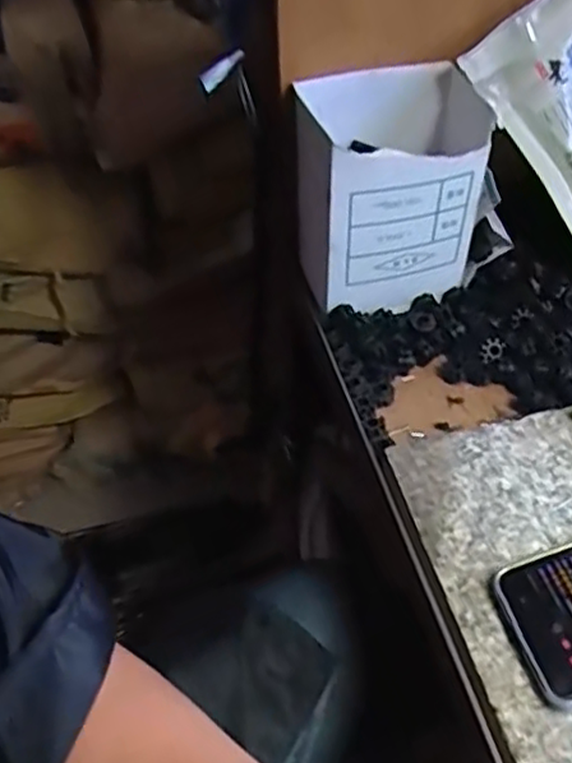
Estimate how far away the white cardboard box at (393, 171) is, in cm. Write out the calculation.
Edges: (393, 67), (393, 311)
True size ~ 17.9 cm
Apparent size = 311 - 67 = 244 px
Focal length ~ 730 px
Depth = focal length * true size / apparent size = 730 * 17.9 / 244 = 53.6 cm
